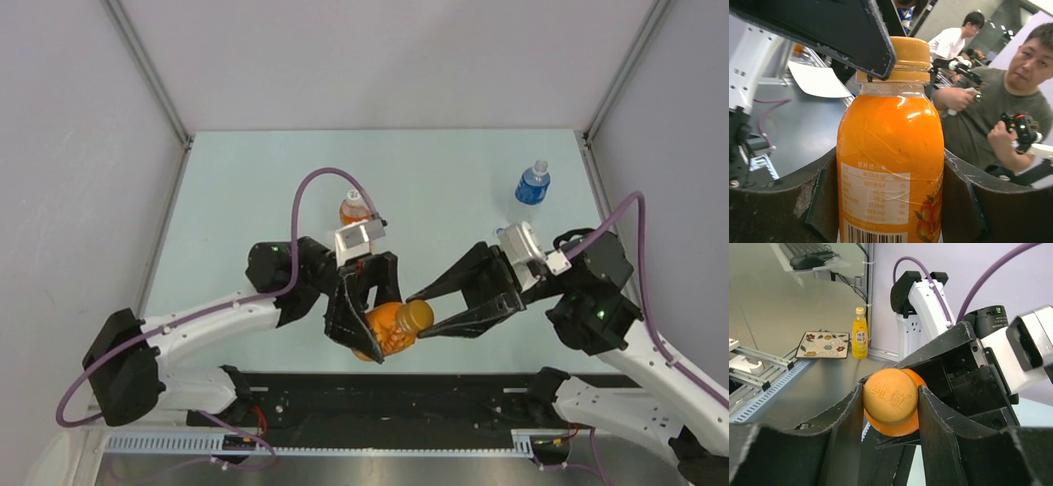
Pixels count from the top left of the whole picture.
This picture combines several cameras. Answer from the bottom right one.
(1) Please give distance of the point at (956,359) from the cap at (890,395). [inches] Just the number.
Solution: 4
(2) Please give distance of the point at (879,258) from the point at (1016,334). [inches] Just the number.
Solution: 26
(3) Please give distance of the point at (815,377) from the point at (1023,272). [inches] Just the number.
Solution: 31
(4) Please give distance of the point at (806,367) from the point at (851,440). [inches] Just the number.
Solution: 30
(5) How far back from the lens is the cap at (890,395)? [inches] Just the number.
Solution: 5
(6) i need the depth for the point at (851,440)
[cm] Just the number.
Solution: 9
